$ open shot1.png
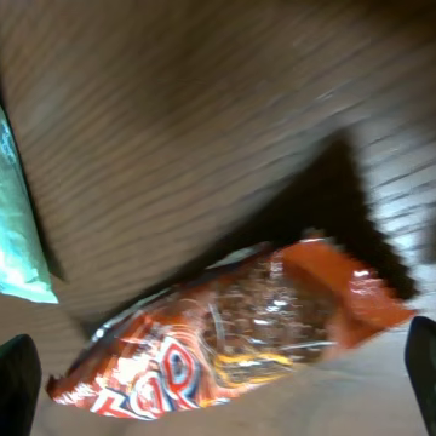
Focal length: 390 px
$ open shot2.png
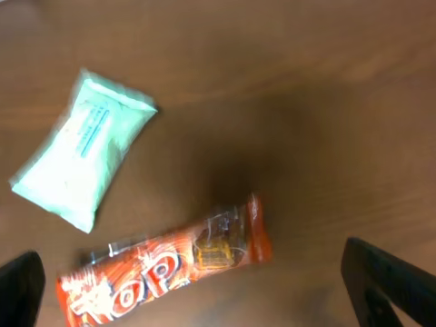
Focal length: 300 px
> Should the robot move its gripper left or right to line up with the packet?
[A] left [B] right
[A] left
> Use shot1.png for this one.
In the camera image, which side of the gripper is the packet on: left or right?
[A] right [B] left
[A] right
